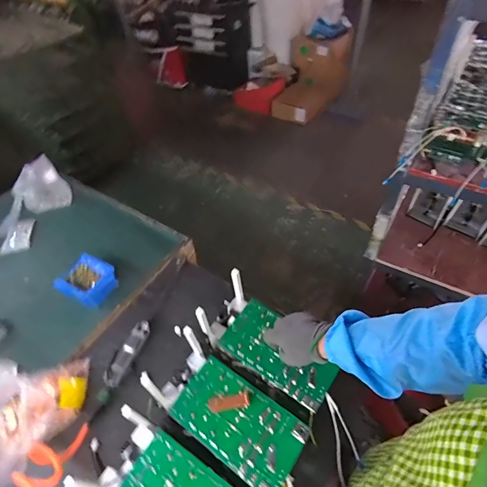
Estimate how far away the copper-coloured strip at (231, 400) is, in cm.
58.9
